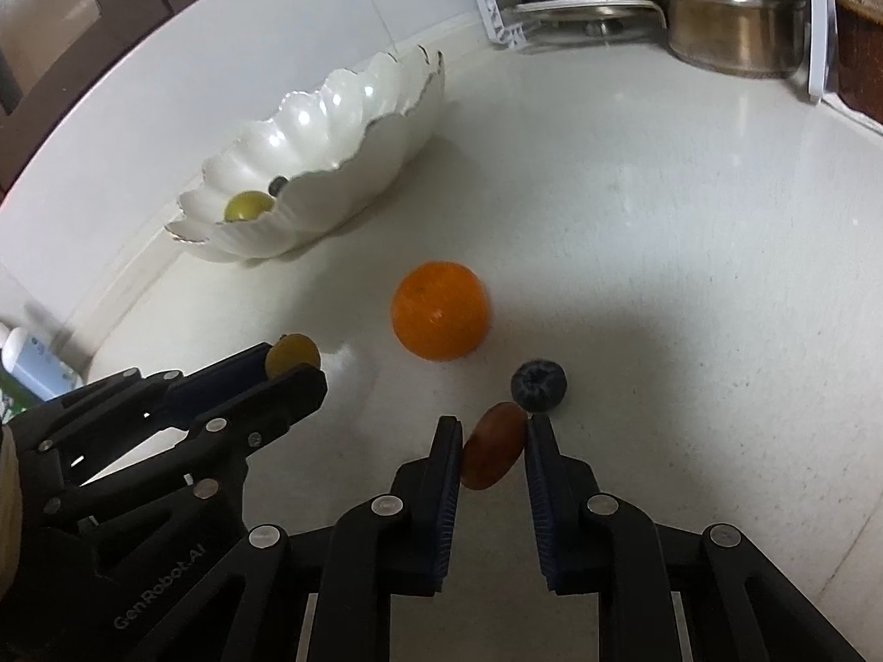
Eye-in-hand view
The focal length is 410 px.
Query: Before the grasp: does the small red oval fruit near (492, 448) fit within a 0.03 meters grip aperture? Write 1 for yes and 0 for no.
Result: 1
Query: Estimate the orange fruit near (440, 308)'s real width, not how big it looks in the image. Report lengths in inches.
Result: 1.7 inches
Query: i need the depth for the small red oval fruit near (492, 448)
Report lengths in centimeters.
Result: 11.6 centimeters
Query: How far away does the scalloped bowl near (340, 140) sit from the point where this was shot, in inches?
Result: 15.2 inches
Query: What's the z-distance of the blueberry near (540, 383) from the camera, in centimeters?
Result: 15.5 centimeters
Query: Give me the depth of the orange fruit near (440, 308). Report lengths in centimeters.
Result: 17.1 centimeters
